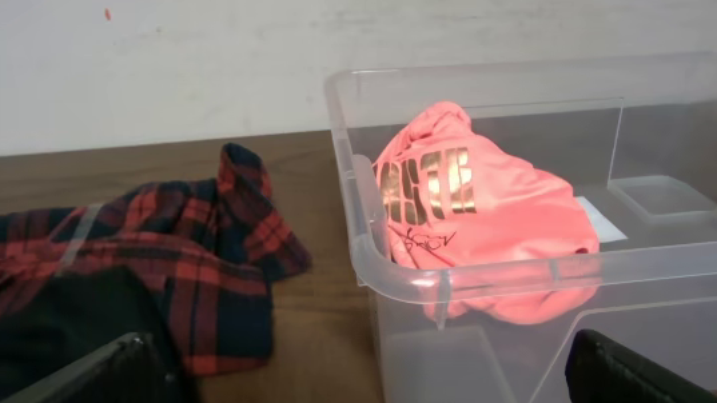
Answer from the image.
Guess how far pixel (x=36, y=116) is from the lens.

Roughly 56.3 cm

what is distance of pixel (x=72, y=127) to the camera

Roughly 57.6 cm

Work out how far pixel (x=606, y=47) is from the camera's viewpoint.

Roughly 62.3 cm

